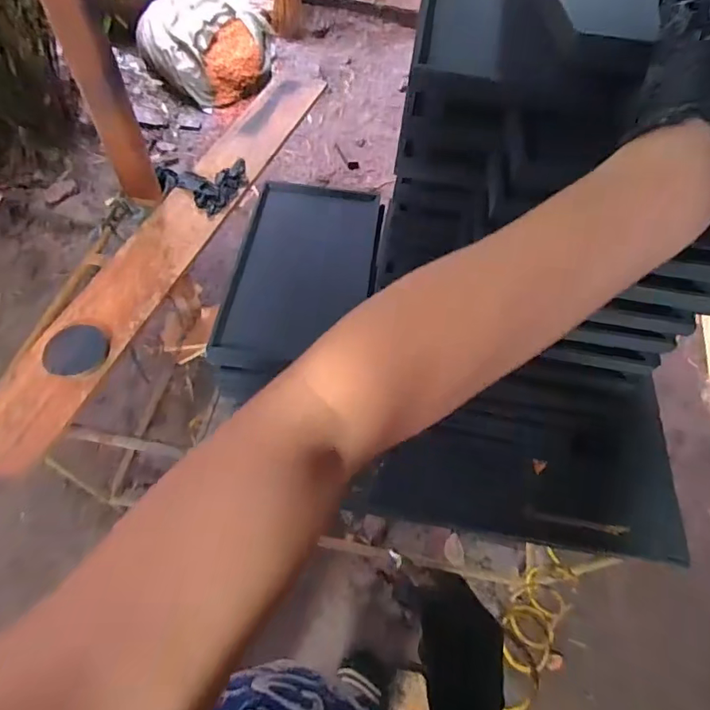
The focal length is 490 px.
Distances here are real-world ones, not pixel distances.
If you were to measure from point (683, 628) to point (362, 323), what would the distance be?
1737 millimetres

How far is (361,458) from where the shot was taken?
0.28 meters

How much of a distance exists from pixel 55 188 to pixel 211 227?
1.73 meters

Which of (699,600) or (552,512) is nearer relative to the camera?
(552,512)

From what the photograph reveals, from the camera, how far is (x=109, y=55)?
83.4 cm

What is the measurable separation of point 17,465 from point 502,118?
0.95 m

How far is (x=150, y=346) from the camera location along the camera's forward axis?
1905 millimetres

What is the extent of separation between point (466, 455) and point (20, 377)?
2.686 feet

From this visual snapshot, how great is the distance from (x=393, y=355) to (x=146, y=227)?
1.03 meters

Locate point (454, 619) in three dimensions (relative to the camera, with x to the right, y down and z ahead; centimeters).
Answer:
(8.6, 22.0, 44.9)

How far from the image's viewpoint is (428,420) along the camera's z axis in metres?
0.29

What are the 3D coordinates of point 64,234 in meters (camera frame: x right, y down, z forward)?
(-1.336, -0.575, 2.256)

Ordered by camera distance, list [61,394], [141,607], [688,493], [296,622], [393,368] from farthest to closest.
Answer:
[688,493] > [296,622] > [61,394] > [393,368] > [141,607]

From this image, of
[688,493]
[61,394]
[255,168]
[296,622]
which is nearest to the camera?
[61,394]

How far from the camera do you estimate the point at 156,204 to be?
1.14 m

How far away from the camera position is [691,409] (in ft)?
6.00

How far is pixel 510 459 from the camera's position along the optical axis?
2.738ft

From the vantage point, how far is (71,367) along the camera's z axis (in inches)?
37.49

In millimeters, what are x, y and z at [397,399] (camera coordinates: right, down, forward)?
(24, 22, 275)

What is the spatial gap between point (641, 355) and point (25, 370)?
1021mm

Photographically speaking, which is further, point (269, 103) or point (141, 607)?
point (269, 103)

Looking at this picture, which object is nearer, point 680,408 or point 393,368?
point 393,368

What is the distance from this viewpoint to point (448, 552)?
159.5 cm
